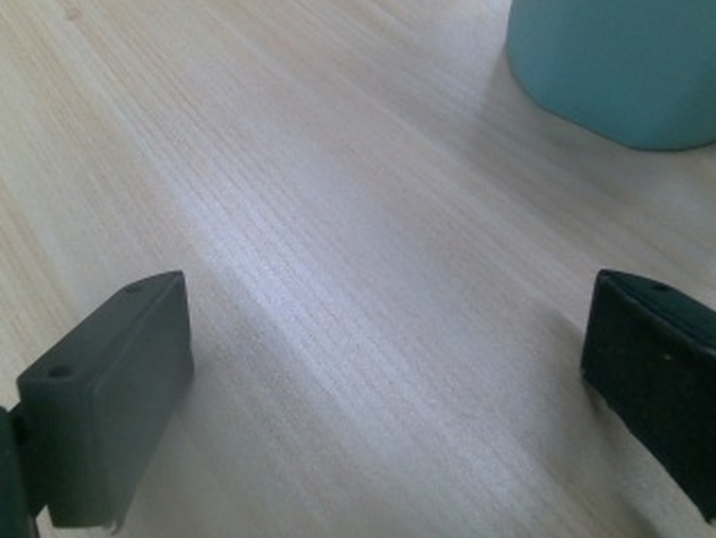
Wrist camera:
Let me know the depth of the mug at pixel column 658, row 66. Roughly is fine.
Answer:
0.11 m
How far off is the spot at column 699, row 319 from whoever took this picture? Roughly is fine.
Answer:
0.07 m
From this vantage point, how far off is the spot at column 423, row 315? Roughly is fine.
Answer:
0.11 m
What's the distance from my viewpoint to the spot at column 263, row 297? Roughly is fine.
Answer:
0.11 m
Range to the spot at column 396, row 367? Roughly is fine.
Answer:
0.10 m
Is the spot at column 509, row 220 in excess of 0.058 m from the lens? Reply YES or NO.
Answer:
YES
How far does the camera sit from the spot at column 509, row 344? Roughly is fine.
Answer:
0.11 m
